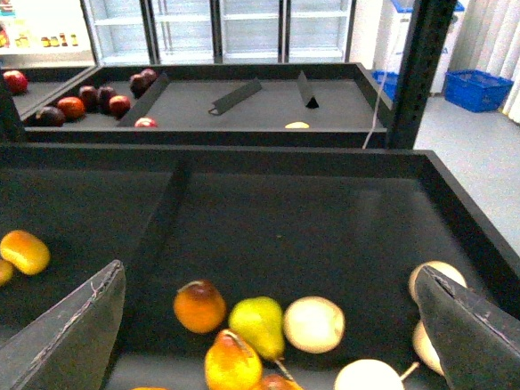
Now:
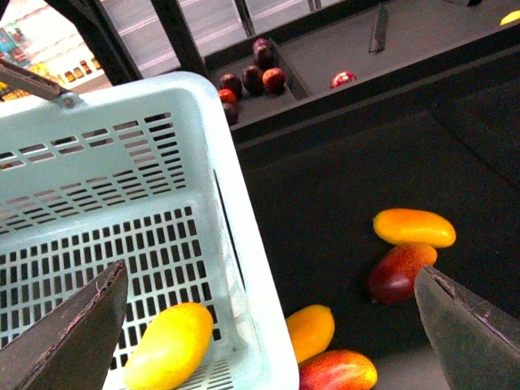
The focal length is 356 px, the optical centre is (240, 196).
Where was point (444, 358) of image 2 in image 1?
on the gripper
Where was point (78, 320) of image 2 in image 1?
on the gripper
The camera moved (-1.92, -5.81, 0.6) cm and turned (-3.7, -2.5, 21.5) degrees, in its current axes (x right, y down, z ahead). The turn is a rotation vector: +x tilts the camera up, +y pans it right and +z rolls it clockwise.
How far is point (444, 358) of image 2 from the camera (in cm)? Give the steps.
Match in image 1: it moves with the camera, so can't triangulate
Depth ≈ 8.7 cm
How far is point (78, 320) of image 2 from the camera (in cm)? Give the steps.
Match in image 1: it moves with the camera, so can't triangulate
Depth ≈ 7.4 cm
